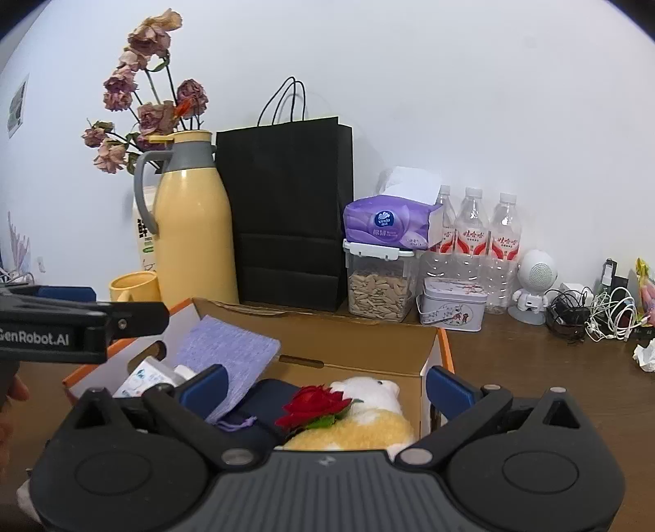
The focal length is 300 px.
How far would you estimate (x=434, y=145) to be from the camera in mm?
489

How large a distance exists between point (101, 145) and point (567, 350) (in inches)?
36.56

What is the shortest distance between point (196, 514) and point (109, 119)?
1.094 meters

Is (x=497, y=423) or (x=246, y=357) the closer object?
(x=497, y=423)

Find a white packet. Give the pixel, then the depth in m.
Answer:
(139,379), 0.231 m

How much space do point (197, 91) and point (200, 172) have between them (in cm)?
16.2

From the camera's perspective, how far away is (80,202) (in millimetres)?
812

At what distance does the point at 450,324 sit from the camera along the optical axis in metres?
0.461

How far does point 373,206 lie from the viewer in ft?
1.455

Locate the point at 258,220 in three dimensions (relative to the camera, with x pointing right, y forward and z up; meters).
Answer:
(-0.126, 0.527, 0.135)

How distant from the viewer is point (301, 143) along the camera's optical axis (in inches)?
17.77

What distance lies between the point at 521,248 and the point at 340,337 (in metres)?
0.411

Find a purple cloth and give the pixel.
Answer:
(229, 360)

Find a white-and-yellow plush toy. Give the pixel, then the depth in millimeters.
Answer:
(368, 418), 209 millimeters

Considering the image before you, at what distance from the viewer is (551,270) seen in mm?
443

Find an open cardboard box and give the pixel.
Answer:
(360,348)

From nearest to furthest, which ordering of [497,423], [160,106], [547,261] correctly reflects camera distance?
1. [497,423]
2. [160,106]
3. [547,261]

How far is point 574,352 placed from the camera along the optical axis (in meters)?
0.376

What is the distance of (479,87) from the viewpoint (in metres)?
0.418

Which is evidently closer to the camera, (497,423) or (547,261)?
(497,423)

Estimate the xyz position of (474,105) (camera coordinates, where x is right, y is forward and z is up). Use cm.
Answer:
(27.0, 43.6, 35.2)
